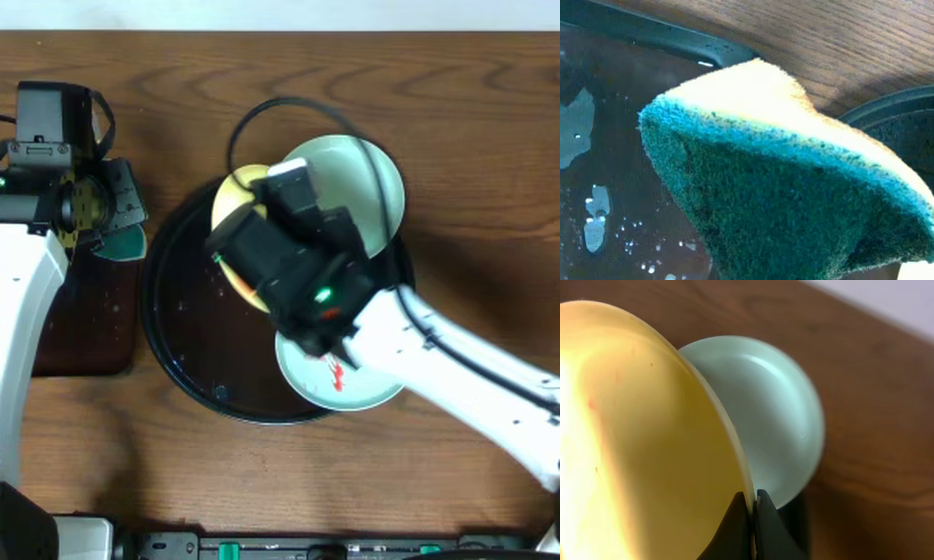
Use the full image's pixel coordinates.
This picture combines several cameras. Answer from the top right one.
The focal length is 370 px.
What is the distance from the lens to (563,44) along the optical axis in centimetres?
27.5

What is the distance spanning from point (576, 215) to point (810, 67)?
20.2cm

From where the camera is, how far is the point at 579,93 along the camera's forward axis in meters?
0.273

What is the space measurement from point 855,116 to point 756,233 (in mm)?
227

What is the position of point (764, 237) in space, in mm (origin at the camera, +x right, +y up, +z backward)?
(3, -17, -64)

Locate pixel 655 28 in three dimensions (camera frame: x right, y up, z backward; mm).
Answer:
(-63, 77, -267)

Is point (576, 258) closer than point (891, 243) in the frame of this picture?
No

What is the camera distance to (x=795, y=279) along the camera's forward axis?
6.5 cm

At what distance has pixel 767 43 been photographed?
0.284 metres

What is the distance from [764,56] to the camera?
28.3cm

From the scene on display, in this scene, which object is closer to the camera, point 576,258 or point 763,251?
point 763,251

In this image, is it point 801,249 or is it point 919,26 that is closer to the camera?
point 801,249

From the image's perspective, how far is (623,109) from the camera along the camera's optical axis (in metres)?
0.274

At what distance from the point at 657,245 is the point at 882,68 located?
217 millimetres

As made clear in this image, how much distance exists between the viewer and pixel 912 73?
0.290 m

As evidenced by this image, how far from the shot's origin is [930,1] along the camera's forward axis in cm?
29.4

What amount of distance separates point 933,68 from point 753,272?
0.282 metres

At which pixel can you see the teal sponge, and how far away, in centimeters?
[787, 222], 6.2 centimeters
